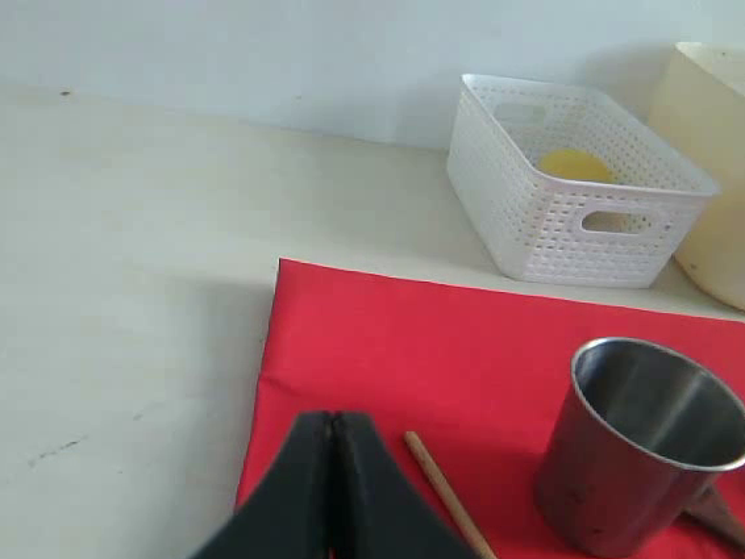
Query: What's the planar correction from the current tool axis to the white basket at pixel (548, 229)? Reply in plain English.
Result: To line the gripper up with the white basket at pixel (548, 229) in its own frame, it should move 6.0 inches to the right and 2.0 inches down.
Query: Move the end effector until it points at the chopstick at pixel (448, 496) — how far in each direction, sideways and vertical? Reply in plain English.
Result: The gripper is lined up with the chopstick at pixel (448, 496) once it moves 2.2 inches to the right and 5.2 inches down.
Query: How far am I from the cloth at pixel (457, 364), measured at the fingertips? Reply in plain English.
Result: Right now, the cloth is 11.0 inches from the gripper tips.
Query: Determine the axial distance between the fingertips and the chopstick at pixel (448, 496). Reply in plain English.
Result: Counting only the direction the gripper points, the chopstick at pixel (448, 496) is ahead of the jaw tips by 6.2 inches.
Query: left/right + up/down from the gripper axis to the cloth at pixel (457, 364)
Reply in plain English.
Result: Aligning the claw with the cloth at pixel (457, 364) in gripper coordinates takes 2.9 inches to the right and 4.3 inches down.
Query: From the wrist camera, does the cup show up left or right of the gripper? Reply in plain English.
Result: Horizontally, the cup is offset from the gripper to the right.
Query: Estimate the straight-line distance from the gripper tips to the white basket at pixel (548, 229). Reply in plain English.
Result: The white basket sits 14.9 inches from the gripper's fingertips.
